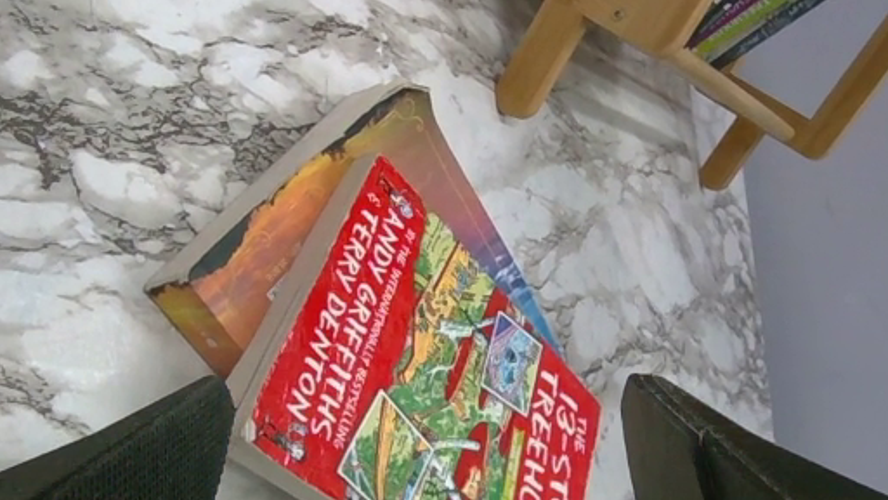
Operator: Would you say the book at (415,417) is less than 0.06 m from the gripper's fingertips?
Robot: no
